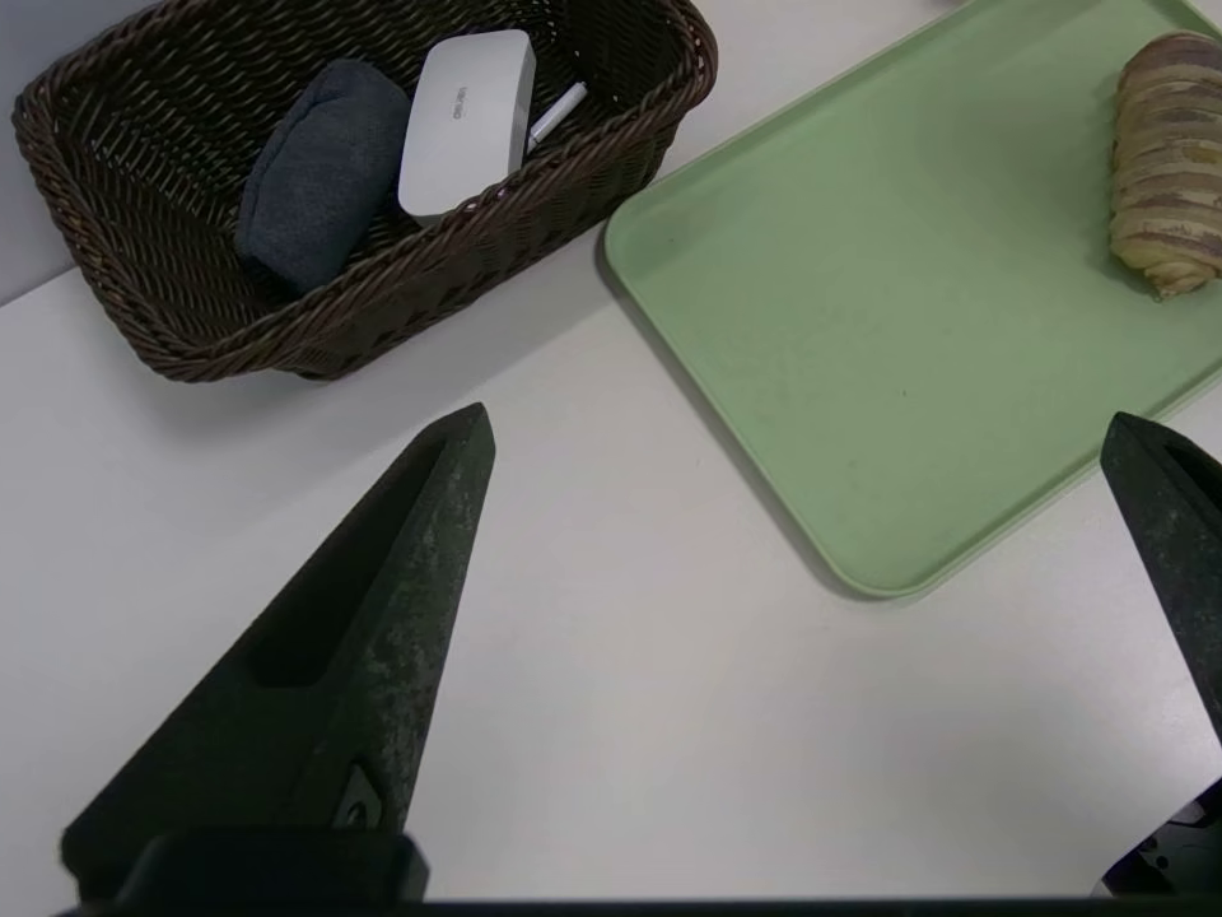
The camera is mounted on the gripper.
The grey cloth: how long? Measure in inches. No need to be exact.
5 in
